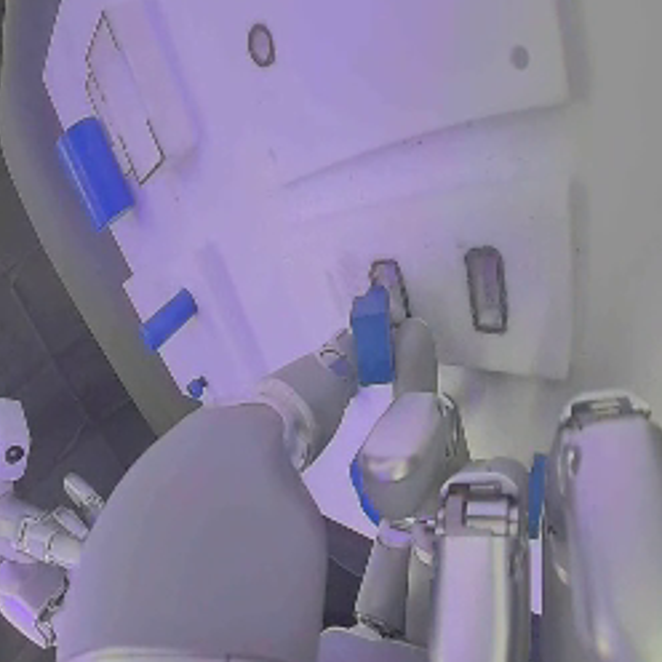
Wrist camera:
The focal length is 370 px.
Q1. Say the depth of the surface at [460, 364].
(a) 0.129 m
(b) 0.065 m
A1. a

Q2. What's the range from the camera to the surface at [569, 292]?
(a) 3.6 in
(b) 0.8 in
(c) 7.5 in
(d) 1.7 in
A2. a

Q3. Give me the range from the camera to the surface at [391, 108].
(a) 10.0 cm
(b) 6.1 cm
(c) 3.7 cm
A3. a

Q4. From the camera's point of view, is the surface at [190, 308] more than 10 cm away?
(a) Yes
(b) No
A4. a

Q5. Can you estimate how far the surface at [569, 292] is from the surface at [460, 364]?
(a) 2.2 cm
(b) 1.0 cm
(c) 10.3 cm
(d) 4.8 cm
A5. d

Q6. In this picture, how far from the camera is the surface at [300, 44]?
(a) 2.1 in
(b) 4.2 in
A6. b

